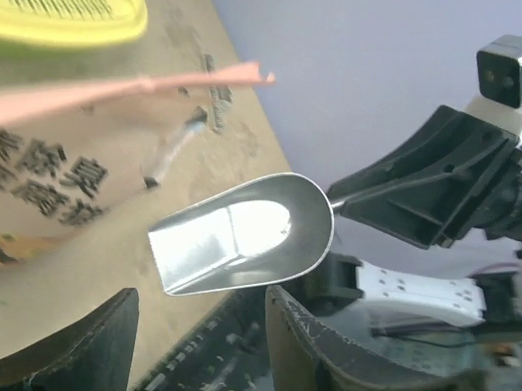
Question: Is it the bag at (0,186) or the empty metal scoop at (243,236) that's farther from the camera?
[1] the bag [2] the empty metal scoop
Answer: [2] the empty metal scoop

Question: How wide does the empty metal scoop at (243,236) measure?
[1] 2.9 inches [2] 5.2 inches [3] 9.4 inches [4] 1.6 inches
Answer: [1] 2.9 inches

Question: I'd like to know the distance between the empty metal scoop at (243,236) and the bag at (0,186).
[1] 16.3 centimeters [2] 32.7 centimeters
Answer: [1] 16.3 centimeters

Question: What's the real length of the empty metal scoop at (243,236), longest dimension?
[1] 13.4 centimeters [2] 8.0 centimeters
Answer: [1] 13.4 centimeters

